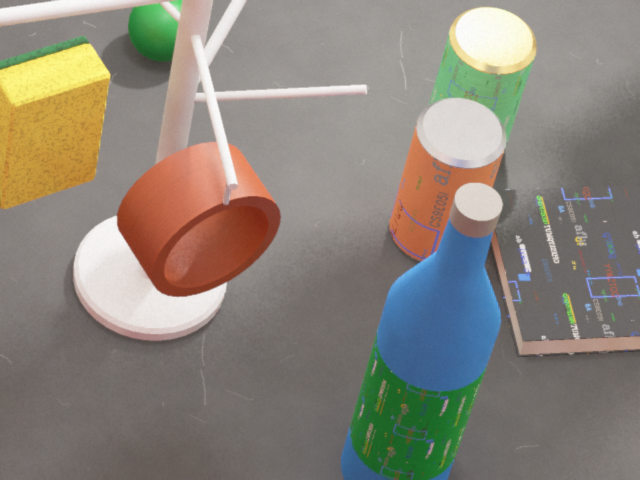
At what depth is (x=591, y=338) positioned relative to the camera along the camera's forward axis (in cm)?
197.7

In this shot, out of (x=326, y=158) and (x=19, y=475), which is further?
(x=326, y=158)

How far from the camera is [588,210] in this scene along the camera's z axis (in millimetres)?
2051

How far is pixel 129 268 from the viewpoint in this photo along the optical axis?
195.9 cm

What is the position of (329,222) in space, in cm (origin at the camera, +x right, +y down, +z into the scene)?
(0.7, -1.3, 203.2)

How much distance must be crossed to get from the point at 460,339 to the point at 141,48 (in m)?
0.465

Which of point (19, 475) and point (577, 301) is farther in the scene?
point (577, 301)

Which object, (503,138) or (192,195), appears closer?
(192,195)

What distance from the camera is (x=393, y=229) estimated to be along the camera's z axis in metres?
2.021

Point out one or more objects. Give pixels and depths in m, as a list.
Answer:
- ball [154, 31]: 2.065 m

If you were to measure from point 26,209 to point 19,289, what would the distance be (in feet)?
0.243

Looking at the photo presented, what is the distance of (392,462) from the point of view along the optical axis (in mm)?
1833

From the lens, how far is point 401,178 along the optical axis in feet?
6.547

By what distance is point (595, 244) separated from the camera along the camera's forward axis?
6.664 feet

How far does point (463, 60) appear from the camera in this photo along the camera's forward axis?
1.993 m

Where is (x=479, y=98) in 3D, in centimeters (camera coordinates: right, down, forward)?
(11.9, -10.5, 201.2)

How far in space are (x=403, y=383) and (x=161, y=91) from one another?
0.420 metres
